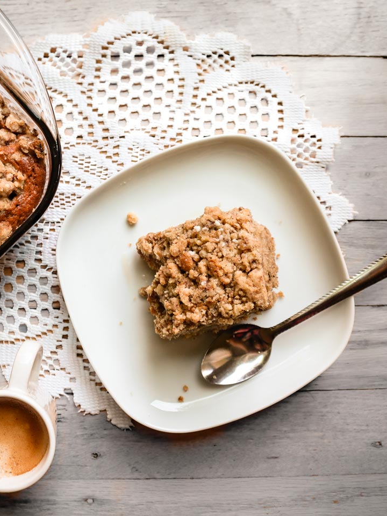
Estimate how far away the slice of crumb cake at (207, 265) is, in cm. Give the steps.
Edge pixels: (139, 292), (273, 238)
Physical size ~ 8.8 cm
Size in pixels = sqrt((273 - 139)**2 + (292 - 238)**2) = 144 px
Focal length ~ 790 px
Depth = focal length * physical size / size in pixels = 790 * 8.8 / 144 = 48.3 cm
